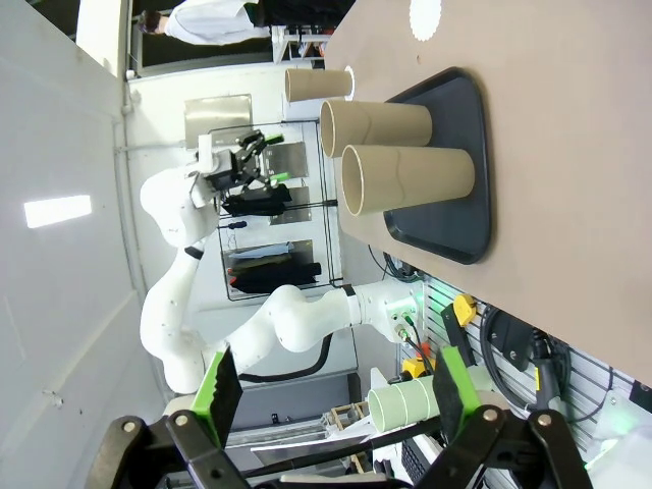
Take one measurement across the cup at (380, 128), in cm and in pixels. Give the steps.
True span: about 17.0 cm
Endpoints: (321, 128), (432, 128)
Span in pixels = 432 - 321 = 111 px
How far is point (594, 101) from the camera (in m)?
0.24
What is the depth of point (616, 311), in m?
0.25
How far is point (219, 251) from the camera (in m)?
4.16
